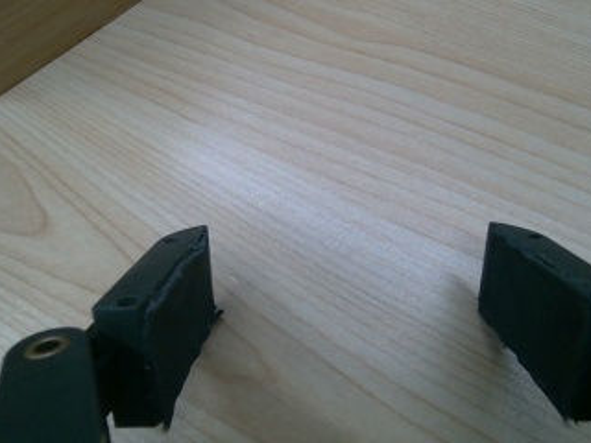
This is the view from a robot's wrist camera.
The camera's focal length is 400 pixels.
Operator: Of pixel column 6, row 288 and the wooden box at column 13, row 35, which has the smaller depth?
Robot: pixel column 6, row 288
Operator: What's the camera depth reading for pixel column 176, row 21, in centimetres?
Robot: 16.7
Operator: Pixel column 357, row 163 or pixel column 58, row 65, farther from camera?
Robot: pixel column 58, row 65
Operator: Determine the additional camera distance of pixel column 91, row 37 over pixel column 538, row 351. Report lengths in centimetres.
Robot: 9.5
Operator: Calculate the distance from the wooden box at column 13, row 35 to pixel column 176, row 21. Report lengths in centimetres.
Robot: 5.7
